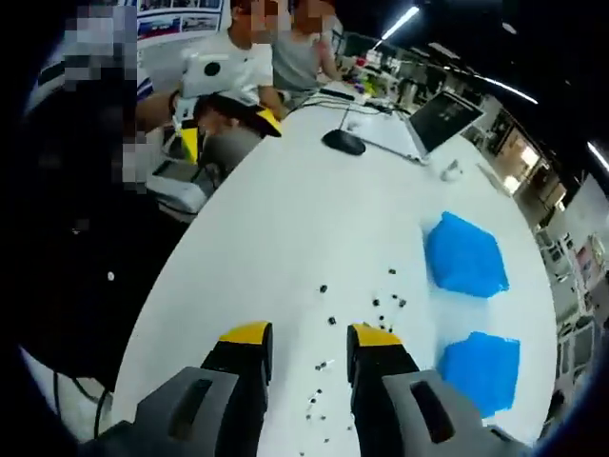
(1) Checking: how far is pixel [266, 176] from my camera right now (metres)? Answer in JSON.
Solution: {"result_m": 0.324}
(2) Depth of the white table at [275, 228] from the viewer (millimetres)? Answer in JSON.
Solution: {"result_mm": 263}
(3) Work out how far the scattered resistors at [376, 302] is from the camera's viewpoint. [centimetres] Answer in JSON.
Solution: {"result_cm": 22.0}
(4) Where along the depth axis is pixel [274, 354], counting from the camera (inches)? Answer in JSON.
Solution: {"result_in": 6.7}
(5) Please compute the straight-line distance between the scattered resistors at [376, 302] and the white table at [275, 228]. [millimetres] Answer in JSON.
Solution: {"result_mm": 158}
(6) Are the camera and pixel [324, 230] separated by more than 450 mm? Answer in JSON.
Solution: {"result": false}
